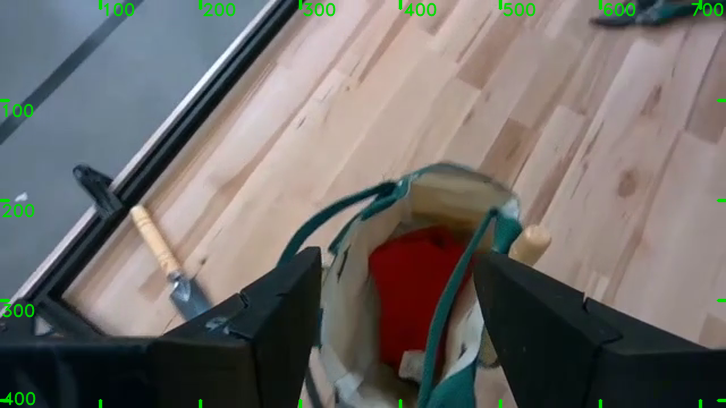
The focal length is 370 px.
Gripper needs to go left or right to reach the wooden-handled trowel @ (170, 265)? For alignment with the wooden-handled trowel @ (170, 265), the direction of travel is left.
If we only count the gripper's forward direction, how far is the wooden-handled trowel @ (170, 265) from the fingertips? The approach depth from the fingertips to the wooden-handled trowel @ (170, 265) is about 251 mm.
